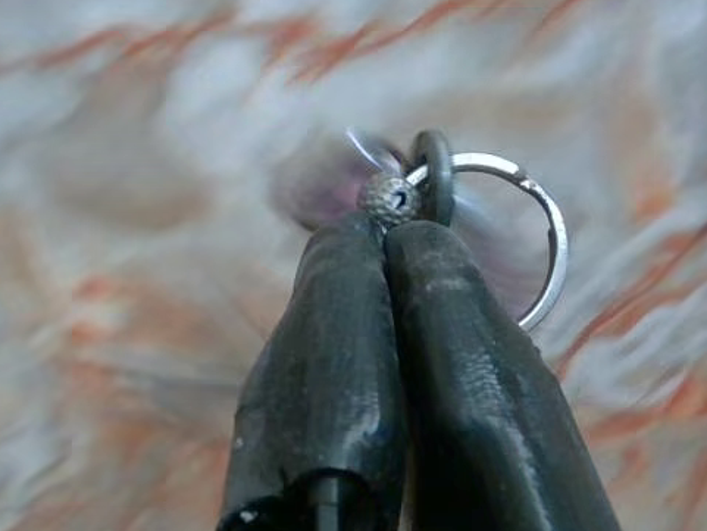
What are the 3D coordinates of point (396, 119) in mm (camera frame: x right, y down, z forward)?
(17, -58, 234)

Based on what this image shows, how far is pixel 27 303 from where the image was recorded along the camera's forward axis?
239 mm

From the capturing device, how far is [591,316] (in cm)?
31.0

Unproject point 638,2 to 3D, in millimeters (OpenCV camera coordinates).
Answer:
(111, -103, 232)

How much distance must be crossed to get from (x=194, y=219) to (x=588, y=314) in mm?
205

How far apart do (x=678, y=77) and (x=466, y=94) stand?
0.095m

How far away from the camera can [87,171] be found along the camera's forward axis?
0.219m

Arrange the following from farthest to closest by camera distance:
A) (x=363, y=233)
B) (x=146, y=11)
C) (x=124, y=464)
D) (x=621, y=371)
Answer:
(x=621, y=371) → (x=124, y=464) → (x=146, y=11) → (x=363, y=233)

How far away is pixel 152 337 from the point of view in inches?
10.13

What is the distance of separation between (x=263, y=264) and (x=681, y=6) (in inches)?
7.78

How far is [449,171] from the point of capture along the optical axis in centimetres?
13.0

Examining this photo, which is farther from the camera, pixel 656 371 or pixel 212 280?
pixel 656 371

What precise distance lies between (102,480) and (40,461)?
3.1 cm

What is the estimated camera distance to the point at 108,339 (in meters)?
0.254

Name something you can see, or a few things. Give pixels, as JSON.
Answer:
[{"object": "keys", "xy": [471, 209]}]

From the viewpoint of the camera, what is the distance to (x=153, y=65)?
0.676ft

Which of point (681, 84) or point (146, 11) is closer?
point (146, 11)

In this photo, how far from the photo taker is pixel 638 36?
9.40 inches
